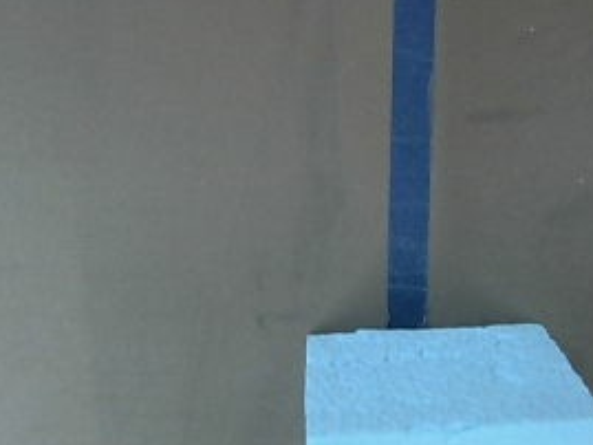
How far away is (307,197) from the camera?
0.815 ft

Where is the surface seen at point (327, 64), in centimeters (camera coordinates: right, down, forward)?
(0.7, -3.7, 24.1)

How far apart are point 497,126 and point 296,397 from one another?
3.31 inches

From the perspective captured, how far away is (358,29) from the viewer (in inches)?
9.43

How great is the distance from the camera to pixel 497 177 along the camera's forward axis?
0.808 ft

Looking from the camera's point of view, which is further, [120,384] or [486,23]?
[120,384]

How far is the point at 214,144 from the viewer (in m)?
0.246

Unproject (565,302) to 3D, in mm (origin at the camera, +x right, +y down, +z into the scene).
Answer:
(67, 20, 253)

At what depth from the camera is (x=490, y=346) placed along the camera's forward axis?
0.783 ft

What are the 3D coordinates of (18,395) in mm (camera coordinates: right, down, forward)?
(-69, 43, 261)

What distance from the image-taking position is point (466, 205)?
248 millimetres

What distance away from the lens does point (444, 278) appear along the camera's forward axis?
252 millimetres

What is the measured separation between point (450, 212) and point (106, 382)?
9.5cm

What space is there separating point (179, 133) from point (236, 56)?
0.076 feet

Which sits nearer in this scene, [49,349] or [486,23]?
[486,23]

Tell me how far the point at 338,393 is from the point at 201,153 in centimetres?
6.8

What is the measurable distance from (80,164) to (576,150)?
119 millimetres

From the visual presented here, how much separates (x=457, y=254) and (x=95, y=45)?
3.94 inches

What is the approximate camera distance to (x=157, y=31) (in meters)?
0.241

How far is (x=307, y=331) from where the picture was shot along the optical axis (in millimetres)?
256
